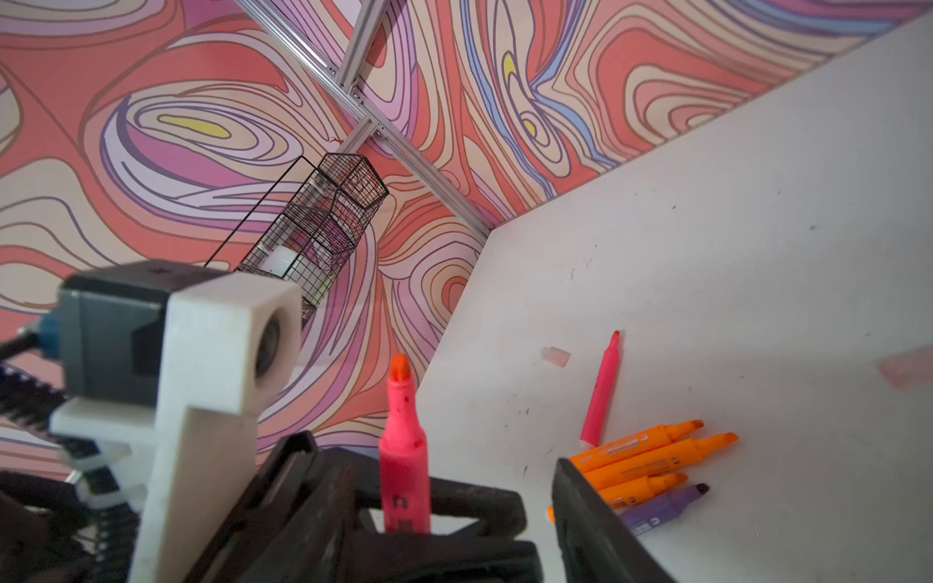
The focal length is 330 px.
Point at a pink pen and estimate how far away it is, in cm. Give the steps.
Location: (403, 444)
Edge pixels: (379, 445), (426, 443)
Size in the image = sqrt((426 - 379)**2 + (445 - 443)**2) = 47 px
Real size ~ 1.5 cm
Depth = focal length * real size / size in the image = 330 * 1.5 / 47 = 10.5 cm
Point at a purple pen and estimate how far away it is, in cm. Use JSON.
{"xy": [649, 515], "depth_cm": 23.9}
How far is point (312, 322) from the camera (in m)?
0.638
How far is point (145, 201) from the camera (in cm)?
52.9
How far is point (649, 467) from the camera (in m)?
0.256
